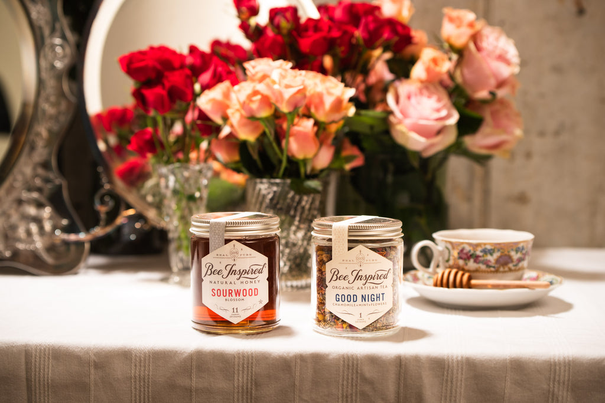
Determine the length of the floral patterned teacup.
roughly 11.1 cm

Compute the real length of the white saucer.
roughly 14.2 cm

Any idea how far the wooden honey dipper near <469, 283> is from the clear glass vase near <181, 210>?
roughly 31.5 cm

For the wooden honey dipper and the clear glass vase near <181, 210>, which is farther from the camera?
the clear glass vase

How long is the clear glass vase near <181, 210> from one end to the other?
roughly 12.7 cm

